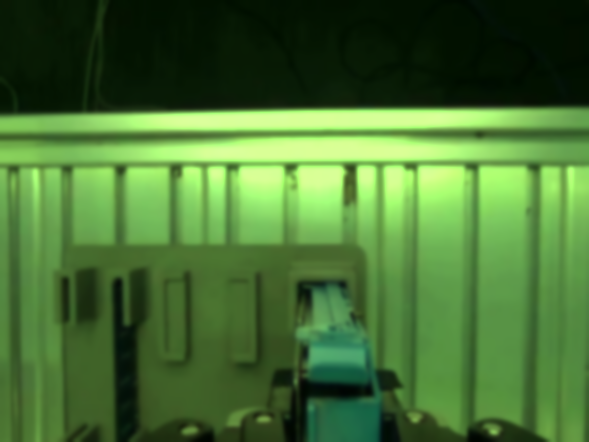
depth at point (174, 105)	116.6 cm
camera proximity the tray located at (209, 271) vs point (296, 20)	The tray located at (209, 271)
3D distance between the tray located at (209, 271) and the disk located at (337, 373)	16.8 cm
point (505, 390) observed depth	28.1 cm
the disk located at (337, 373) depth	13.3 cm
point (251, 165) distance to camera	29.5 cm
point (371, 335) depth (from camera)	28.7 cm
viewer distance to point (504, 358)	28.1 cm
